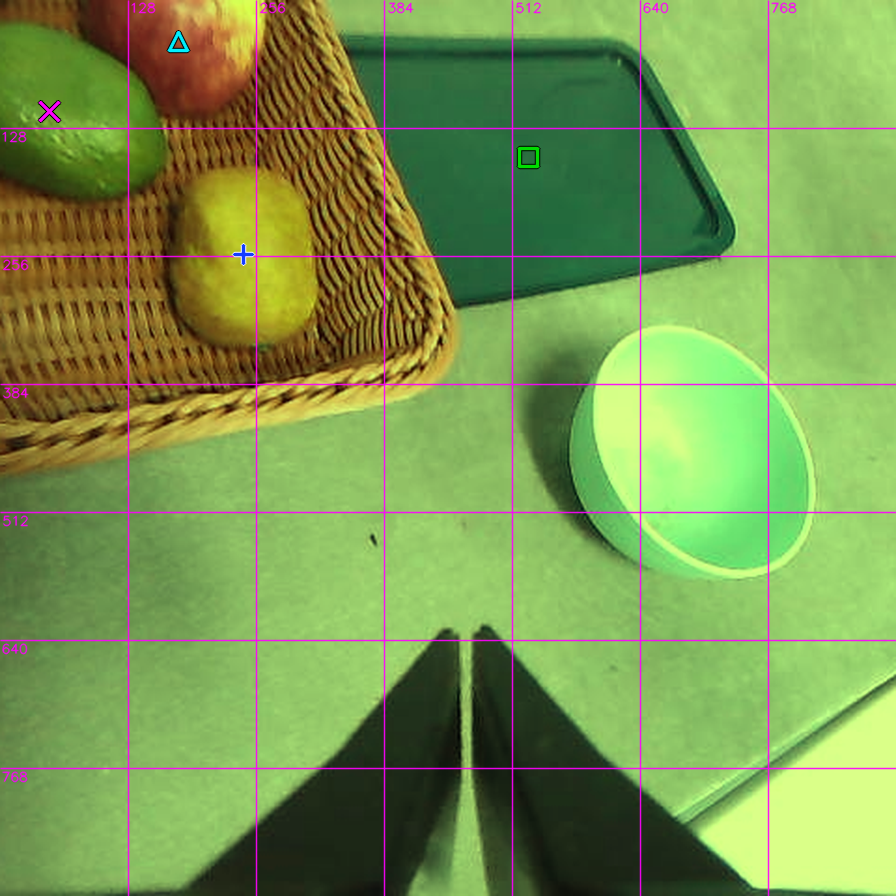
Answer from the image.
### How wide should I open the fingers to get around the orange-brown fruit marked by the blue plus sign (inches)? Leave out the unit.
2.1

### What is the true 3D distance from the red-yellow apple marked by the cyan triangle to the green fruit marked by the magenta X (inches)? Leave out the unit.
2.3

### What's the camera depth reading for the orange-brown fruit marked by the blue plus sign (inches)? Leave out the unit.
12.3

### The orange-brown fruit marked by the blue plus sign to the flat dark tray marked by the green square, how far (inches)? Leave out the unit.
8.8

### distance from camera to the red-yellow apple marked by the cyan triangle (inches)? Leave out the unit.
13.0

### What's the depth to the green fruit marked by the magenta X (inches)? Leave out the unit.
11.8

